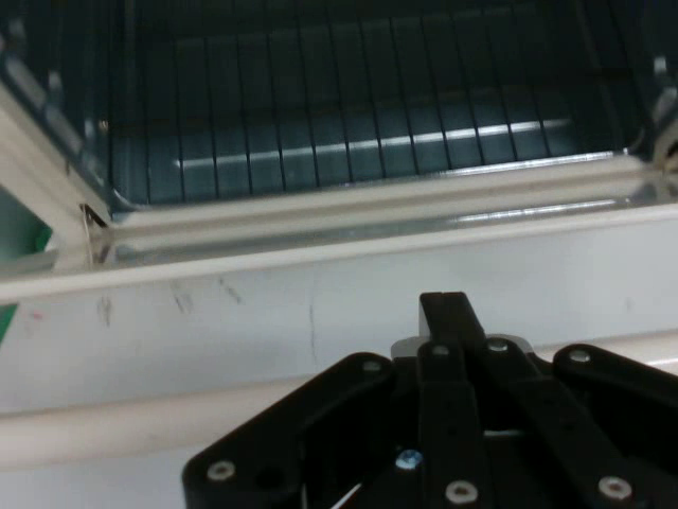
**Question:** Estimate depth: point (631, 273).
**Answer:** 49.2 cm

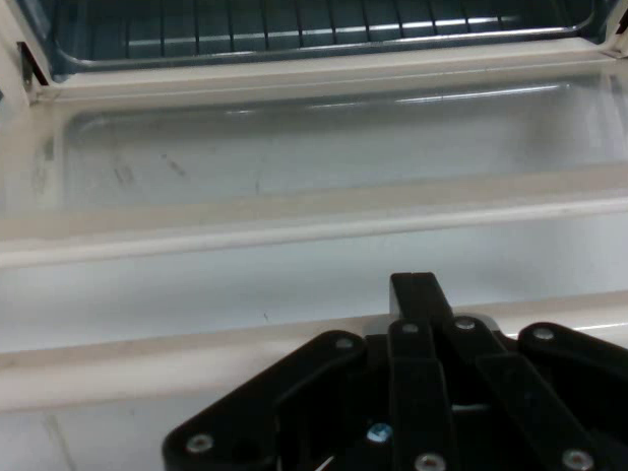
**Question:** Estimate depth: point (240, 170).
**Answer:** 45.9 cm

